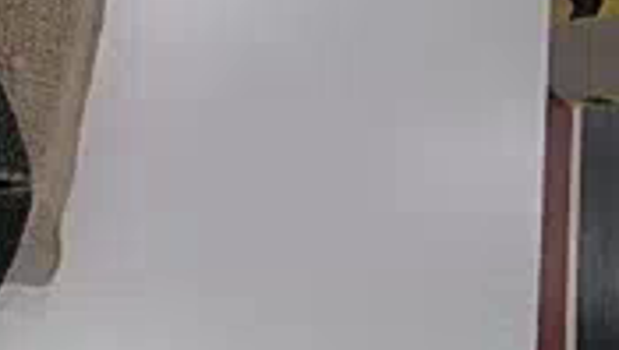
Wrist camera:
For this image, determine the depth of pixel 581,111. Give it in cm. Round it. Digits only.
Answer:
323
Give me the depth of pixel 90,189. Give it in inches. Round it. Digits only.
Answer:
9
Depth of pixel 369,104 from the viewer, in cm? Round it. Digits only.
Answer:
37
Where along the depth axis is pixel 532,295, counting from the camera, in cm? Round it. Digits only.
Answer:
51
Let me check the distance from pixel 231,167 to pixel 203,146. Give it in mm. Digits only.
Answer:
16
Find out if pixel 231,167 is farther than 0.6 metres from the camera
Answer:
no
